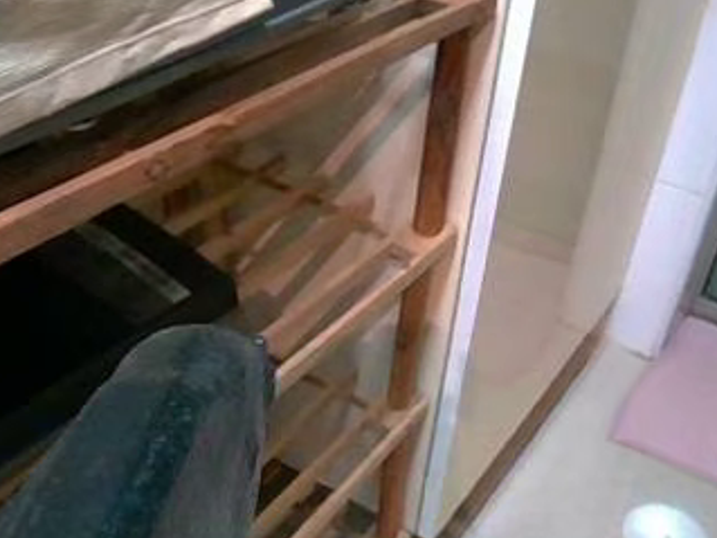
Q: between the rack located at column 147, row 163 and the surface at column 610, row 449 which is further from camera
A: the surface at column 610, row 449
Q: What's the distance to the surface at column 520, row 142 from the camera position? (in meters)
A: 0.700 metres
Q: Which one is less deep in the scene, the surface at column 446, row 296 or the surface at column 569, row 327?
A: the surface at column 446, row 296
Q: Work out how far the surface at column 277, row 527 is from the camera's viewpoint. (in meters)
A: 0.774 metres
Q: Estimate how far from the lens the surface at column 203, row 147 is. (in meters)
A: 0.418 metres
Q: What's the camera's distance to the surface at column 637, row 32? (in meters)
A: 0.840 metres
